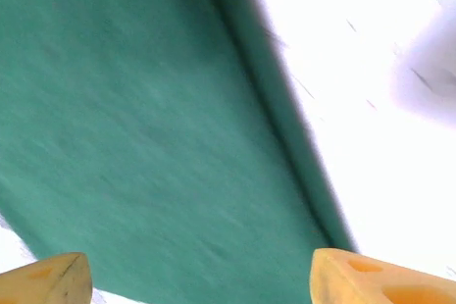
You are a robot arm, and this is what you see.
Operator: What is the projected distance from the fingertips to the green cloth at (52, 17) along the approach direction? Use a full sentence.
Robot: Along where the gripper points, the separation between its tips and the green cloth at (52, 17) is 0.092 m.
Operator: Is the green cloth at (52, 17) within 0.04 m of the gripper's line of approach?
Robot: no
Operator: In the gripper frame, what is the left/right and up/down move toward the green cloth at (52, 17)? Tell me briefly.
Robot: It's 0.060 m to the left and 0.044 m up.
